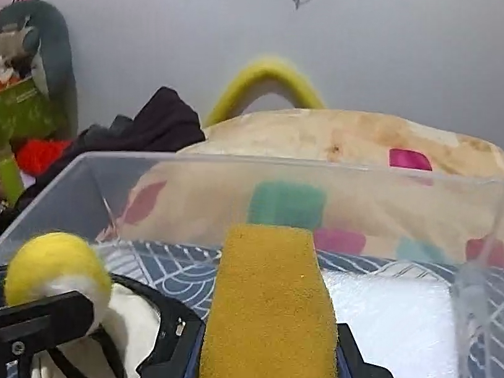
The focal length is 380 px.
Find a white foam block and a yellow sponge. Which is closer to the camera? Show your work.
White foam block: pixel (396, 311), depth ≈ 16.1 cm
Yellow sponge: pixel (268, 350), depth ≈ 10.4 cm
Compare the depths: 10.4 < 16.1
Answer: yellow sponge
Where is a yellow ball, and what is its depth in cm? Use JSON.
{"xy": [52, 263], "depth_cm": 13.3}
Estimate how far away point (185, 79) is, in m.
1.46
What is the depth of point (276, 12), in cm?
123.8
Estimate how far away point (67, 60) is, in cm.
135.1
